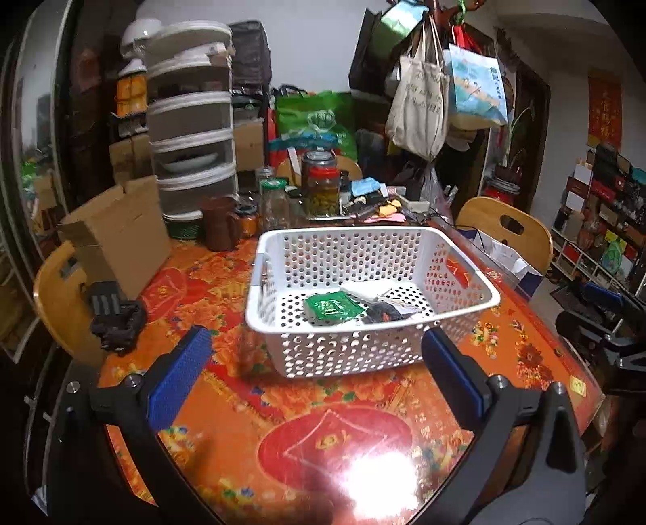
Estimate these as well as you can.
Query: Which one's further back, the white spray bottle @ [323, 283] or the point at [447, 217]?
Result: No white spray bottle in view.
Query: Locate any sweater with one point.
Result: Not visible.
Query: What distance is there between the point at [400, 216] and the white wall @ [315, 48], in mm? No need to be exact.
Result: 1151
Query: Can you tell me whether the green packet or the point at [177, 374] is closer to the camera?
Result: point at [177, 374]
